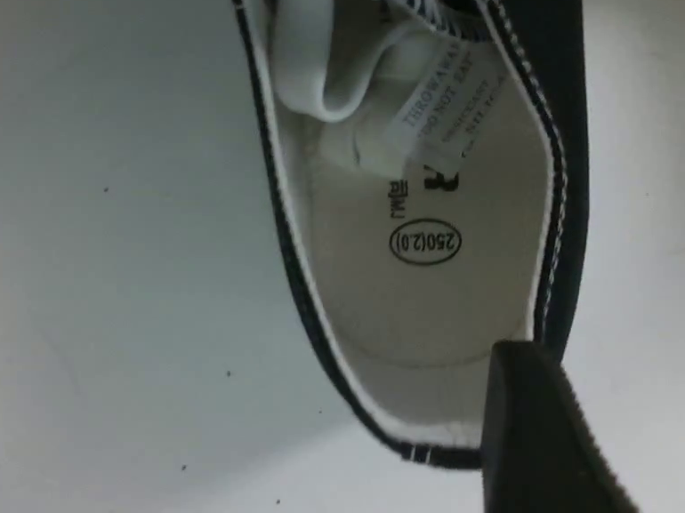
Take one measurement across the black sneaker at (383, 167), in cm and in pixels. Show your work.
Actual size ≈ 6.1 cm
Endpoints: (268, 173), (586, 159)
Apparent size = √((586 − 268)² + (173 − 159)²) = 318 px
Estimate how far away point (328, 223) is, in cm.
20.0
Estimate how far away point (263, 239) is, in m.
0.217
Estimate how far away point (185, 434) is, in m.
0.220
